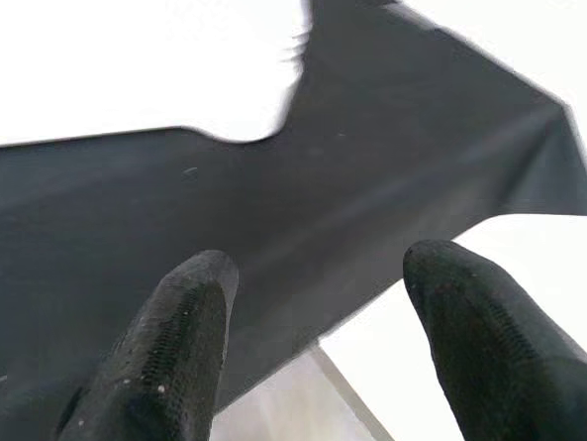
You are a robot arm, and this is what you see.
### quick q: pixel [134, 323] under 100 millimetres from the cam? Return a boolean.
true

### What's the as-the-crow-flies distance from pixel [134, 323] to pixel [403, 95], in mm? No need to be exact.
328 millimetres

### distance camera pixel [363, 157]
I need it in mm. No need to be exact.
264 millimetres

